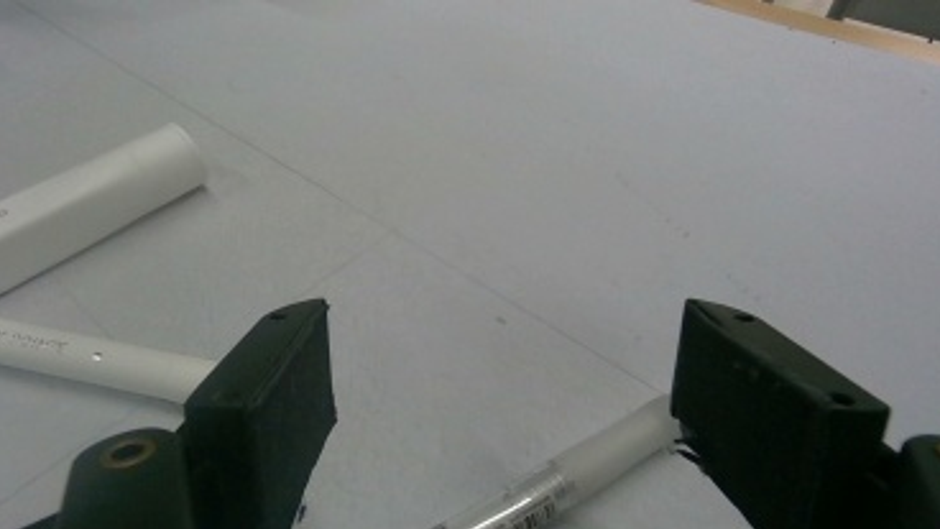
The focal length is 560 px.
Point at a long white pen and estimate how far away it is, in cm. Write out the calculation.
Location: (54, 351)
Edge pixels: (56, 378), (65, 333)
Apparent size = sqrt((65 - 56)^2 + (378 - 333)^2) = 46 px
Real size: about 1.2 cm
Depth = focal length * real size / apparent size = 560 * 1.2 / 46 = 14.6 cm
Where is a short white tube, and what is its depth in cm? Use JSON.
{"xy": [62, 231], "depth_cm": 17.9}
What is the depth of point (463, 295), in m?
0.183
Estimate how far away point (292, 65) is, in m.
0.291
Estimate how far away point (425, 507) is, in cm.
13.6
